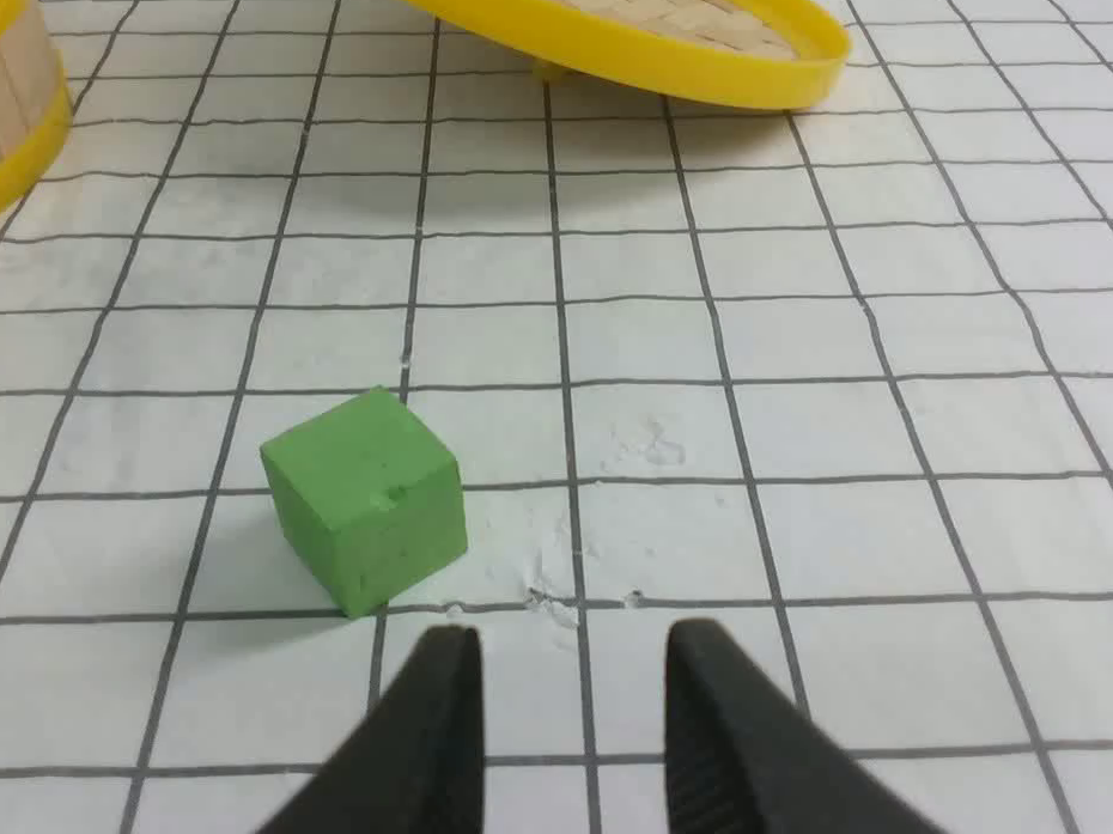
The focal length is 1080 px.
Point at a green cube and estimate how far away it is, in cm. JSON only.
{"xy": [363, 470], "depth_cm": 25.1}
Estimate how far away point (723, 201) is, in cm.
40.0
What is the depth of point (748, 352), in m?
0.338
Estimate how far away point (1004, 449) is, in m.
0.306
